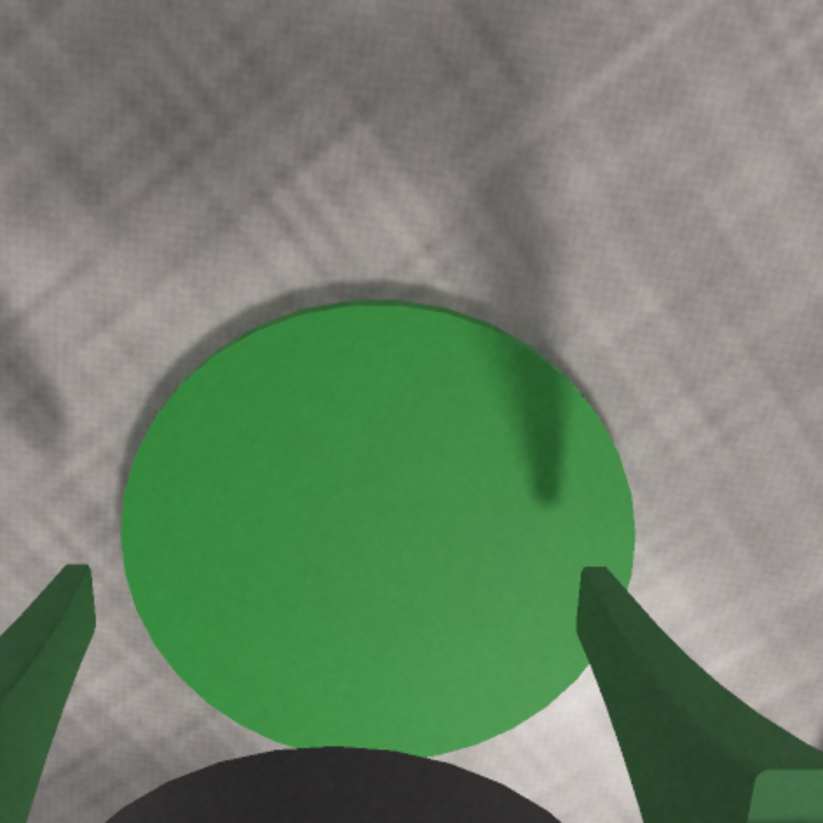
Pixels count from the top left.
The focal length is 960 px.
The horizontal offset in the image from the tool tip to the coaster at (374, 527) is 7 mm to the right.
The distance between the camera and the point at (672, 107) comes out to 151 mm.
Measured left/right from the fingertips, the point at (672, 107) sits 53 mm to the right.
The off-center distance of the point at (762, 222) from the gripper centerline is 70 mm to the right.
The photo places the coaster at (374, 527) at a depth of 175 mm.
